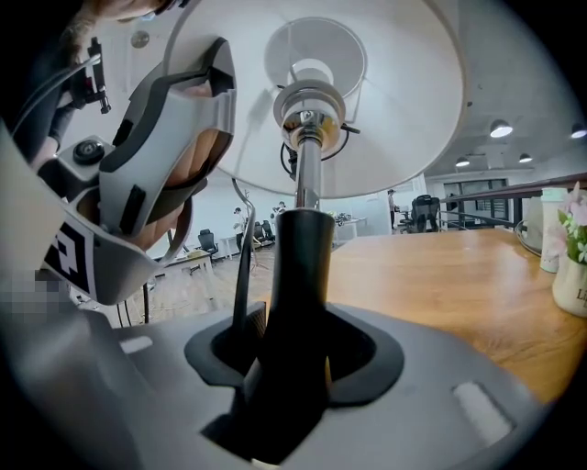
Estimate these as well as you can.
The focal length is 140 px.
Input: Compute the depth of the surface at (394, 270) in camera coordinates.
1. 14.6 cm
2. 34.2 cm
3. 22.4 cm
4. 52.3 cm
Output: 2
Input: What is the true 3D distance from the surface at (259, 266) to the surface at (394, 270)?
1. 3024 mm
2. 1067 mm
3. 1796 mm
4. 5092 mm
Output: 1
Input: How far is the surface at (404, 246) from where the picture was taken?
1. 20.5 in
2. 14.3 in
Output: 1
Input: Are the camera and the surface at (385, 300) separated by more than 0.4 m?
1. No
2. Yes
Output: 1
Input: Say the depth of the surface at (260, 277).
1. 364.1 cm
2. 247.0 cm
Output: 2
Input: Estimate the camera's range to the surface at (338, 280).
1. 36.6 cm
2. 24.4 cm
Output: 1
